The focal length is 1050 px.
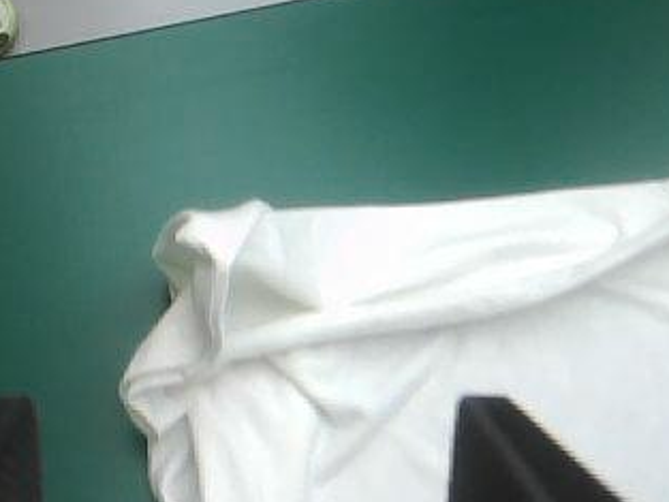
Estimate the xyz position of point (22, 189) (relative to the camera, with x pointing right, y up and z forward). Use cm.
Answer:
(-17.8, 3.5, 59.2)

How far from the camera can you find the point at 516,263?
569 mm

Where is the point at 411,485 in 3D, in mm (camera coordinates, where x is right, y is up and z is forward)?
(36, -111, 515)

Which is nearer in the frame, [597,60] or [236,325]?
[236,325]

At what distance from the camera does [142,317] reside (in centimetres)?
55.4

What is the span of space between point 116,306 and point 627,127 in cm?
31.4

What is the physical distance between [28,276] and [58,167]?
0.240 feet

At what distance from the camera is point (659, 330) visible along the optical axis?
1.841 ft

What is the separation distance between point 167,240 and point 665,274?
0.26 metres

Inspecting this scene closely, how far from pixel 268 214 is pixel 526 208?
14.6 centimetres

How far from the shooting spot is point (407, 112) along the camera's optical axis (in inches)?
24.96

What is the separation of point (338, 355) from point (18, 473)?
0.44m

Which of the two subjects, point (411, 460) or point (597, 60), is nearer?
point (411, 460)

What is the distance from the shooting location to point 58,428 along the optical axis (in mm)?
520

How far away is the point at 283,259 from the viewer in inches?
20.70

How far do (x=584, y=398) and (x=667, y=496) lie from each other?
2.25 inches

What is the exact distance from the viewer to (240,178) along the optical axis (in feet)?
1.98

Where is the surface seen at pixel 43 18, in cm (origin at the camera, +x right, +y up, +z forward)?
(-47.6, 38.3, 168.6)

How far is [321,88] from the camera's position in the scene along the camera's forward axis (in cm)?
64.0

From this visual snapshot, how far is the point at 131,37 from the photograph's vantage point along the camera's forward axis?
0.66m
